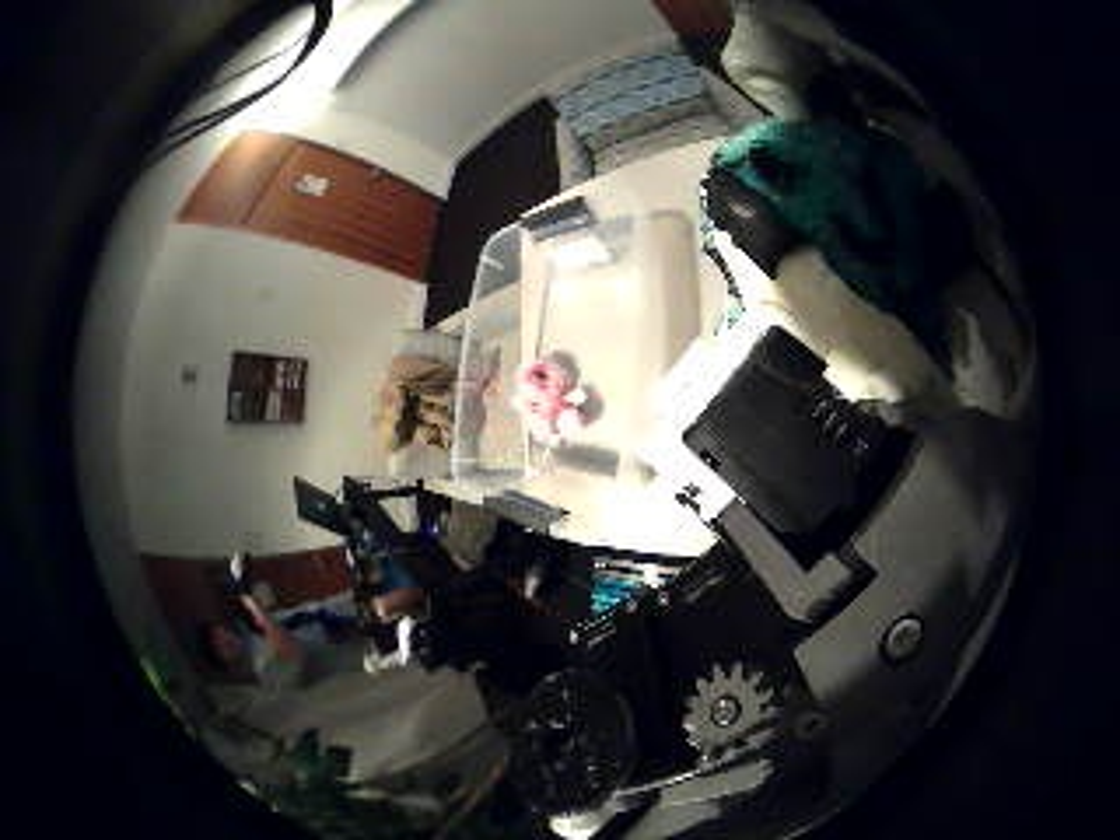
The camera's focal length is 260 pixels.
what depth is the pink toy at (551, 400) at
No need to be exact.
45 cm.
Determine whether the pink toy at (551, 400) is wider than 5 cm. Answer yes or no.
Yes.
